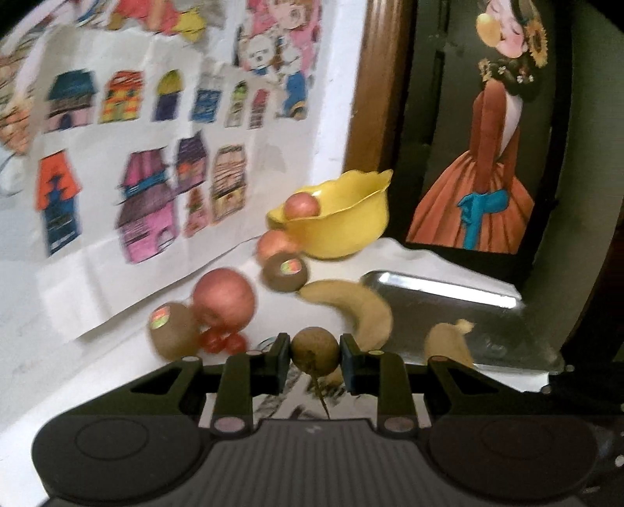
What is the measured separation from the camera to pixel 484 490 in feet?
0.110

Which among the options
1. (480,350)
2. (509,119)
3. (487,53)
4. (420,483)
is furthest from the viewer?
(509,119)

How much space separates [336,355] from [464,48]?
100.6cm

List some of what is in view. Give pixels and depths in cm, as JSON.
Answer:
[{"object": "small round brown fruit", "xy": [315, 349], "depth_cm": 12.8}, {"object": "white table", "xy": [78, 382], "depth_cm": 19.0}, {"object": "white wall", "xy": [335, 116], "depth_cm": 58.5}, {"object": "yellow bowl", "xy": [339, 222], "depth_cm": 42.1}, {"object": "kiwi", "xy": [171, 335], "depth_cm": 23.8}, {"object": "apple", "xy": [224, 298], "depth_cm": 27.8}]

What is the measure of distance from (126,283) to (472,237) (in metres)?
1.065

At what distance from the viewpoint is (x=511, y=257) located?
1.053 m

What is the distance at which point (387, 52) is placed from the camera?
0.480m

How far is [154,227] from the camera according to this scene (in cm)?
26.8

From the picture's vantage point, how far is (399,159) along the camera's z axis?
2.569 feet

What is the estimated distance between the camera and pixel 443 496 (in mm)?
35

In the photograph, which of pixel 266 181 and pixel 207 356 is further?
pixel 266 181

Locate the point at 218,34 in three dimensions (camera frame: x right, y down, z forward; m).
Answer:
(-0.112, -0.276, 0.238)

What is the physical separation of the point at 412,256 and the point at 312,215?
0.231 meters

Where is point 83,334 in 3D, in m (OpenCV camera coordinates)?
(-0.222, 0.061, 0.207)

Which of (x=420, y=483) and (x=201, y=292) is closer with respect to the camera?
(x=420, y=483)

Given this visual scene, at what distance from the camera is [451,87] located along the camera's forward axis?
2.242 ft

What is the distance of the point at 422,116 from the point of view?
72.4 cm
